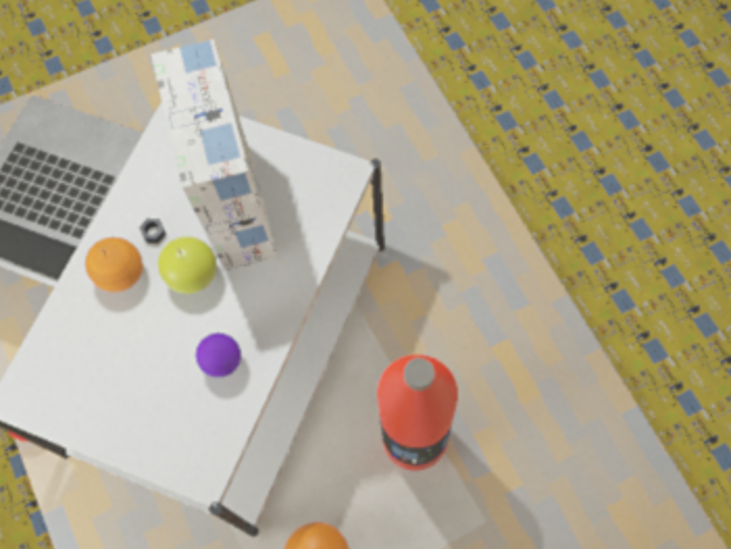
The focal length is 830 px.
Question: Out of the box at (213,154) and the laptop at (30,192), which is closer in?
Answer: box

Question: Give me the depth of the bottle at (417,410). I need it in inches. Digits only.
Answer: 33.4

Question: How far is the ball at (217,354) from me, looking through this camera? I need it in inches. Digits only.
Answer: 34.0

